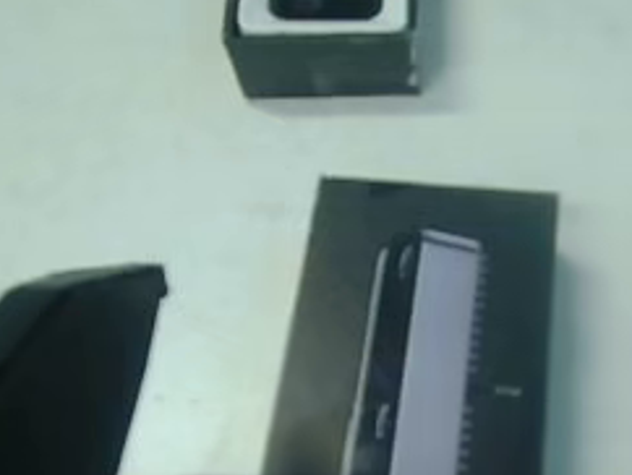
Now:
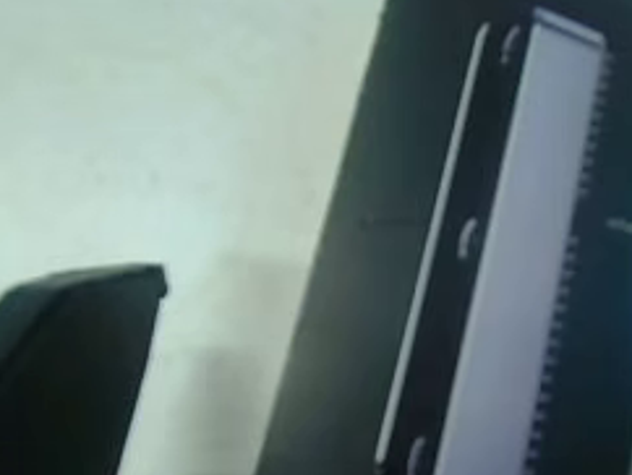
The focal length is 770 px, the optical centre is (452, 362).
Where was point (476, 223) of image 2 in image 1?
[388, 407]
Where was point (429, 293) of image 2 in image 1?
[354, 471]
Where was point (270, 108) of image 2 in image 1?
[240, 328]
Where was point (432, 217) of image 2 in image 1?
[353, 404]
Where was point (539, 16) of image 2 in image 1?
[426, 236]
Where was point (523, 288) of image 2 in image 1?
[430, 455]
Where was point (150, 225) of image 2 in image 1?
[153, 437]
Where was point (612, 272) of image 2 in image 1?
[503, 431]
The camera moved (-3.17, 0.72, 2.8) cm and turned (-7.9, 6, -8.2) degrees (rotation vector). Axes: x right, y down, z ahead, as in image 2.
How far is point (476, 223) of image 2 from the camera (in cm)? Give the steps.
Same point in image 1: (388, 407)
Lens distortion: small
With the camera's turn undone = (388, 407) rotated by (7.9, -6, 8.2) degrees = (307, 285)
Parallax in x = 307 - 476 = -169 px
Pixels from centre = 307 - 452 = -145 px
Depth = (focal length * move right - pixels from centre * move ahead) / parallax = (770 * (-3.17) - (-145) * 2.8) / (-169) = (-2440.9 - (-406)) / (-169) = -2034.9 / (-169) = 12.0 cm
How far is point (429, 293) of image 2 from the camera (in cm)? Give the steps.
Same point in image 1: (354, 471)
Lens distortion: small
With the camera's turn undone = (354, 471) rotated by (7.9, -6, 8.2) degrees = (265, 344)
Parallax in x = 265 - 429 = -164 px
Pixels from centre = 265 - 452 = -187 px
Depth = (focal length * move right - pixels from centre * move ahead) / parallax = (770 * (-3.17) - (-187) * 2.8) / (-164) = (-2440.9 - (-523.6)) / (-164) = -1917.3 / (-164) = 11.7 cm
